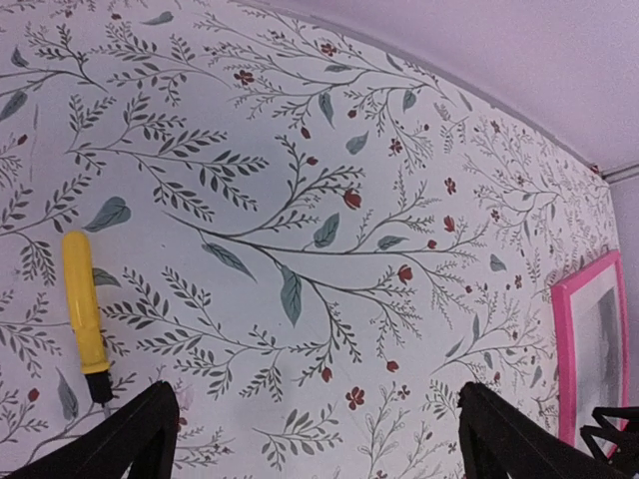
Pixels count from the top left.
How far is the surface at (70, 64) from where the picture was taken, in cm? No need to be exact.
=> Maybe 18 cm.
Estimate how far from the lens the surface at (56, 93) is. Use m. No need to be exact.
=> The surface at (56, 93) sits about 0.18 m away.
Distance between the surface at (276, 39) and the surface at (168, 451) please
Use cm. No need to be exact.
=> Around 30 cm.
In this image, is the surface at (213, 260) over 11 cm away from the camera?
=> Yes
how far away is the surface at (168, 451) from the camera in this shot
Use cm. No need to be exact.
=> The camera is 8 cm from the surface at (168, 451).
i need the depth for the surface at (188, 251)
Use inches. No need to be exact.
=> Its depth is about 8 in.
